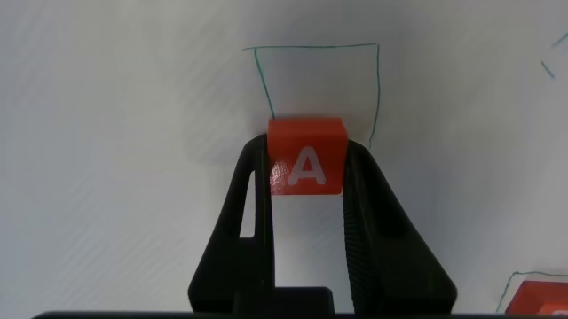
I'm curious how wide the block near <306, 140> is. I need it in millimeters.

Best guess: 28 mm.

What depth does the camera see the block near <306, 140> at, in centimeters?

Roughly 10.5 cm from the viewpoint.

